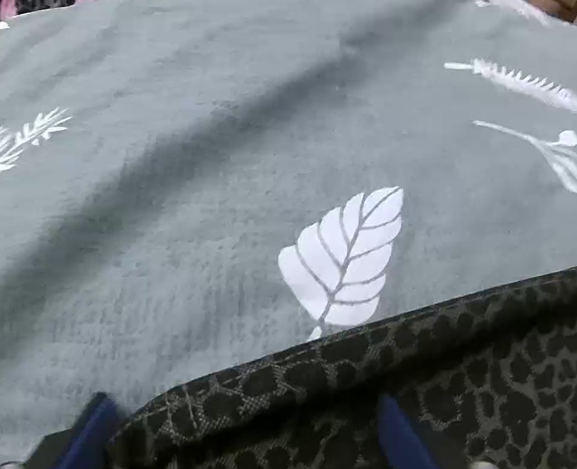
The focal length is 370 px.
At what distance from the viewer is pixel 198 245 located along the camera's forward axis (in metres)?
0.138

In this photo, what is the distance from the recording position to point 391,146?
18.7 centimetres

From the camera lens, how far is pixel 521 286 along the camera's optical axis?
0.123 meters

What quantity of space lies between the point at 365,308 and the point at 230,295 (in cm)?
4.8

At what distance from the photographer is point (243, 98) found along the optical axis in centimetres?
18.2

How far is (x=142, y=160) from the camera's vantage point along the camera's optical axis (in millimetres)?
153

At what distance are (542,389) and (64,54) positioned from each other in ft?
1.133

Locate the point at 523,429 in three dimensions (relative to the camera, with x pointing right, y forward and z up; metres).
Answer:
(0.086, 0.099, -0.063)

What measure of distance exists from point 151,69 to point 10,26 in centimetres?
22.1

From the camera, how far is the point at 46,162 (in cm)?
15.3

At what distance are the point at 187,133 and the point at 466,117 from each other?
0.568 feet

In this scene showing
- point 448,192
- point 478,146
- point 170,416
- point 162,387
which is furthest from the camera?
point 478,146

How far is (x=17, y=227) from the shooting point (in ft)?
0.421

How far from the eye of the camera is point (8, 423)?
8.8 cm

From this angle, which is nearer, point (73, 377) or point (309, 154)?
point (73, 377)

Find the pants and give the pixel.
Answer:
(433, 428)

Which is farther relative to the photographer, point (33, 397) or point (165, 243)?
point (165, 243)

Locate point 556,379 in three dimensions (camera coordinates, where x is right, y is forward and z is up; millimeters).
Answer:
(109, 112, -51)
